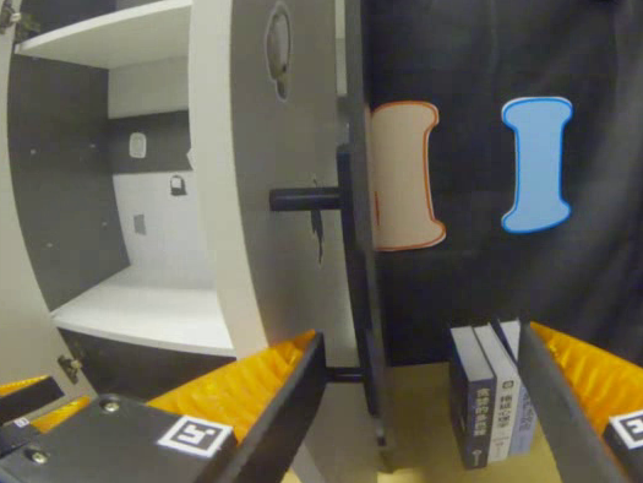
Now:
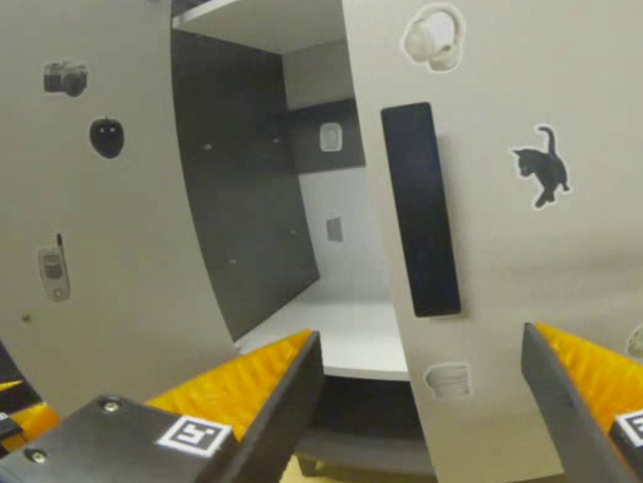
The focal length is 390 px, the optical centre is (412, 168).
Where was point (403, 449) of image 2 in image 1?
hidden
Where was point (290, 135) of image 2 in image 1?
[107, 141]
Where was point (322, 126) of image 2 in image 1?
[131, 136]
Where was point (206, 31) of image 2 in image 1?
[42, 54]
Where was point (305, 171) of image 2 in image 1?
[118, 172]
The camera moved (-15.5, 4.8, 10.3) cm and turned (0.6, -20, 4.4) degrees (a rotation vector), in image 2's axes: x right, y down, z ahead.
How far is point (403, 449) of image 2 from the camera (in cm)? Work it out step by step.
In image 1: hidden, so can't triangulate
Depth by eye ≈ 44.9 cm
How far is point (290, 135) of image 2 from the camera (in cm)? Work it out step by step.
In image 1: (107, 141)
Lens distortion: too large to triangulate
Depth by eye ≈ 69.3 cm
